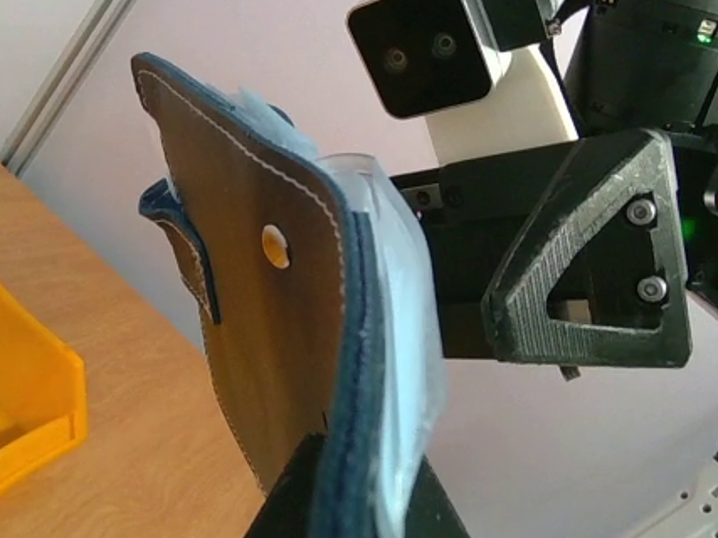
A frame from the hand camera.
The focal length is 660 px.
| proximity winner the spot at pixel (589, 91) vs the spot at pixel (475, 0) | The spot at pixel (475, 0). |
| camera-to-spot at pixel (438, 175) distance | 226mm. |
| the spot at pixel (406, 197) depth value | 243mm. |
